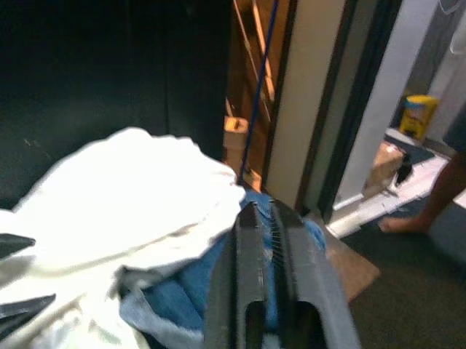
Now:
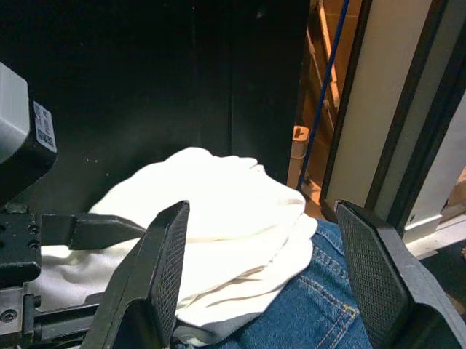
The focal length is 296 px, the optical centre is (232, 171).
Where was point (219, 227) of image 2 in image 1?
[159, 193]
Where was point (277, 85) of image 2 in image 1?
[209, 74]
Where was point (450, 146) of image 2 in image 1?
[365, 134]
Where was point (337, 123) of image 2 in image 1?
[273, 116]
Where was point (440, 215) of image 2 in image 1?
[362, 195]
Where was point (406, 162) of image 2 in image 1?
[331, 149]
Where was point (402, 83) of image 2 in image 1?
[324, 78]
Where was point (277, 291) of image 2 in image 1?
[210, 242]
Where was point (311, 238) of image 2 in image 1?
[239, 203]
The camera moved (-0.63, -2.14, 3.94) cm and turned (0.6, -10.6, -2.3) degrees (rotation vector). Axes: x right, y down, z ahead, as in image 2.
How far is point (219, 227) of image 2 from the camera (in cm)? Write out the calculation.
Same point in image 1: (159, 193)
Lens distortion: small
Corrected for the turn = (159, 193) rotated by (-0.6, 10.6, 2.3) degrees = (214, 194)
Disparity in y = 194 - 227 = -33 px
Pixels from centre = 194 - 171 = 23 px
Depth = (focal length * move down - pixels from centre * move ahead) / disparity = (296 * (-2.14) - 23 * 3.94) / (-33) = (-633.44 - 90.62) / (-33) = -724.06 / (-33) = 21.9 cm
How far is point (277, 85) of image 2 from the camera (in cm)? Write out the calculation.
Same point in image 1: (209, 74)
Lens distortion: small
Corrected for the turn = (209, 74) rotated by (-0.6, 10.6, 2.3) degrees = (268, 77)
Disparity in x = 268 - 277 = -9 px, too small to triangulate
Estimated depth ≈ 33.7 cm
